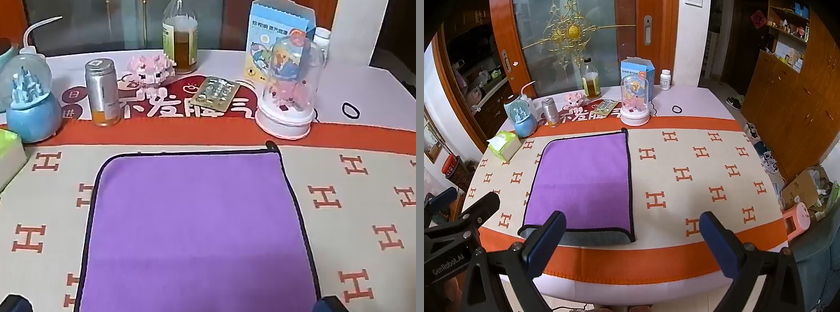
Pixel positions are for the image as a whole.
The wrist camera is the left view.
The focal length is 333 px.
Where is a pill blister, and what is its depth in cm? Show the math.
Position in the image: (217, 93)
Opposite edges: (198, 88), (233, 98)
Apparent span = sqrt((233 - 198)**2 + (98 - 88)**2) = 36 px
Real span ~ 7.2 cm
Distance from the camera = focal length * real span / apparent span = 333 * 7.2 / 36 = 66.6 cm
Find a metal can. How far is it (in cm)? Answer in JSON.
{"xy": [102, 92], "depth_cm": 51.9}
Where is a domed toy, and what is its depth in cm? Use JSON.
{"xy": [287, 93], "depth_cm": 50.4}
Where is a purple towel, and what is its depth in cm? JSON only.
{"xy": [197, 255], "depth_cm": 40.7}
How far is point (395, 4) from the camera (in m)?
2.255
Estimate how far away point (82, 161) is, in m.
0.517
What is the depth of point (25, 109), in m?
0.501
